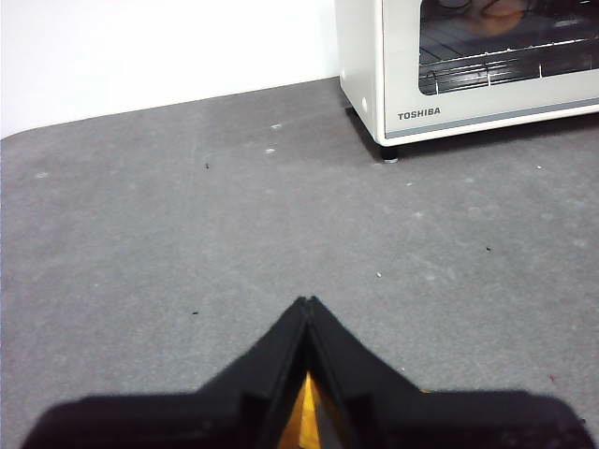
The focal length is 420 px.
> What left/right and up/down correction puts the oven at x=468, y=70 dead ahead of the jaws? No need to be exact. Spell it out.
Six inches right; three inches up.
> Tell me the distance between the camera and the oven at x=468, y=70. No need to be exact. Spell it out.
Fifteen inches.
